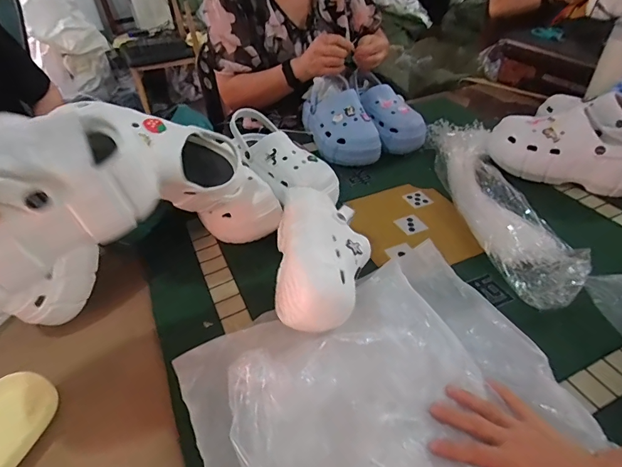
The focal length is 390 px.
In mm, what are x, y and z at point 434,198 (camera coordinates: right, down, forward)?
(236, -68, 741)

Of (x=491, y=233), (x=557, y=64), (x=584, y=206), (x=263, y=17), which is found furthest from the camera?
(x=557, y=64)

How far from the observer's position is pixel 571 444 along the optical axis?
0.37 metres

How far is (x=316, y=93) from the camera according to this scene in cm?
87.3

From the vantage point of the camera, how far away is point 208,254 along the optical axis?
2.098ft

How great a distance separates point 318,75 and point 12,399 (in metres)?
0.77

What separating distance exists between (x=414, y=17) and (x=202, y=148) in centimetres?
241.5

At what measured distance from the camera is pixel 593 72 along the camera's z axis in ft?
3.44

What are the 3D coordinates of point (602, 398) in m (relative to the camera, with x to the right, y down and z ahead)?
(0.324, 0.183, 0.432)

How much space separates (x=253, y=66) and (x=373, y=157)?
1.451 feet

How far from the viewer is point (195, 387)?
433 millimetres

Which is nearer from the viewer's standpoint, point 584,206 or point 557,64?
point 584,206

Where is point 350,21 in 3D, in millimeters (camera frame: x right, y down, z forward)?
(114, -606, 1111)

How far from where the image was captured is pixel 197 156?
0.52 meters

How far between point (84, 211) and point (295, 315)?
0.24 m

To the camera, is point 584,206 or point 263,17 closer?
point 584,206

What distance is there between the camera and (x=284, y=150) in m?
0.68

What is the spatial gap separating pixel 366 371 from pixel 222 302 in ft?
0.79

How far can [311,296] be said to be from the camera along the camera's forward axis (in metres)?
0.44

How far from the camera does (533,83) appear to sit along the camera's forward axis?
50.33 inches

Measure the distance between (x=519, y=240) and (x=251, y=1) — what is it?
83.8cm

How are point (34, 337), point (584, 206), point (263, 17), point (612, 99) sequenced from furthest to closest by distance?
point (263, 17)
point (612, 99)
point (584, 206)
point (34, 337)
